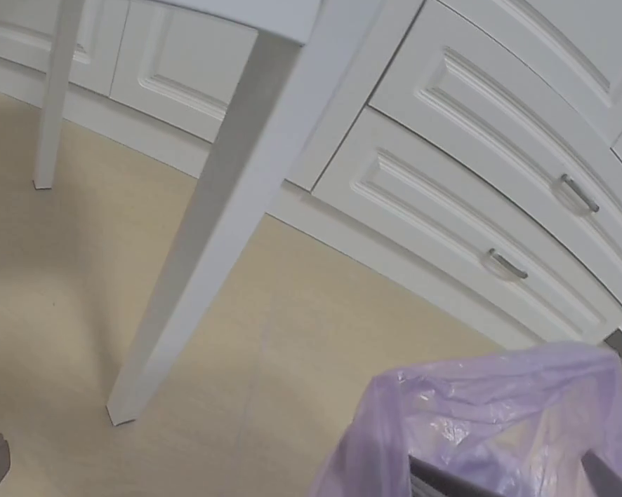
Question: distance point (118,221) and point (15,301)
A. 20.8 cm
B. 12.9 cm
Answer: A

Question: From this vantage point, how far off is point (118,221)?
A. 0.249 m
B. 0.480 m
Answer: B

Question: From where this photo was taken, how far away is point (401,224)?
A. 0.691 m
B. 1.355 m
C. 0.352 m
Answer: A

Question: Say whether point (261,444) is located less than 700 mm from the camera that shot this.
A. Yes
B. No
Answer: A

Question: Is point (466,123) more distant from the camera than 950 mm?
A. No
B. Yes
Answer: A

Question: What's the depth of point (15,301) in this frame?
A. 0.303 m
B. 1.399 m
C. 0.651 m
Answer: A

